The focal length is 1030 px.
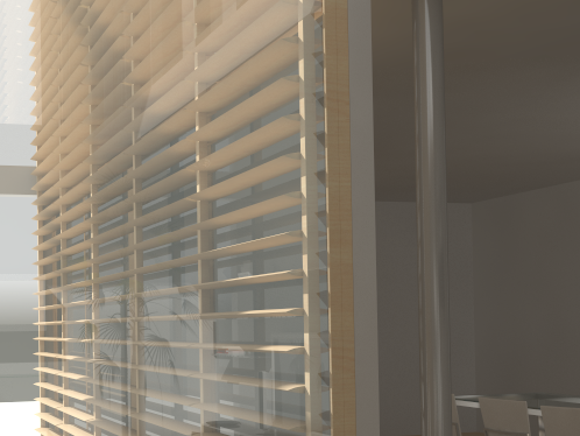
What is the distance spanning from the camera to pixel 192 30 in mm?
3922

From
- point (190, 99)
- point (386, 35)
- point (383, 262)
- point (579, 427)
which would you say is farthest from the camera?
point (383, 262)

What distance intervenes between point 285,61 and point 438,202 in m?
0.82

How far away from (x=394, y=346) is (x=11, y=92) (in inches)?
349

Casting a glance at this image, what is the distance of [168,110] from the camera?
3.85 metres

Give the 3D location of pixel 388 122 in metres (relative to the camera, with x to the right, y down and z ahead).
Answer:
(0.68, -0.66, 7.42)

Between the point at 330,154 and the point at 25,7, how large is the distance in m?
1.27

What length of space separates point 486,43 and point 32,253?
9.23 ft

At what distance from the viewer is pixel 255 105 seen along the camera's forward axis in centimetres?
399

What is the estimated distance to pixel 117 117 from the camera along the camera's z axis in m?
3.77

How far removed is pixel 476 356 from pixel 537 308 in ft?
4.25

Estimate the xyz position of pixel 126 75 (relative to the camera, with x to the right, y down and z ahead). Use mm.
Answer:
(-601, -523, 3804)

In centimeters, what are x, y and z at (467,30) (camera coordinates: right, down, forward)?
(85, -89, 518)

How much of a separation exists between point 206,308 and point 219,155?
58 centimetres

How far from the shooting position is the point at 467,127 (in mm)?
7710

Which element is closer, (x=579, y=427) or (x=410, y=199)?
(x=579, y=427)

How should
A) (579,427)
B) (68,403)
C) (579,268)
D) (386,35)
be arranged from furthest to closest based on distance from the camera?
(579,268) → (579,427) → (386,35) → (68,403)

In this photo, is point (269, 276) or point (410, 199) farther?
point (410, 199)

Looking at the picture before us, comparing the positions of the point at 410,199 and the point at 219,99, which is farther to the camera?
the point at 410,199

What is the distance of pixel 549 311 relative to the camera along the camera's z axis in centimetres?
1114

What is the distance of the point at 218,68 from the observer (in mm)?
3945

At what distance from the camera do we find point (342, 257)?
406 cm

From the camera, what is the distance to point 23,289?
358 centimetres
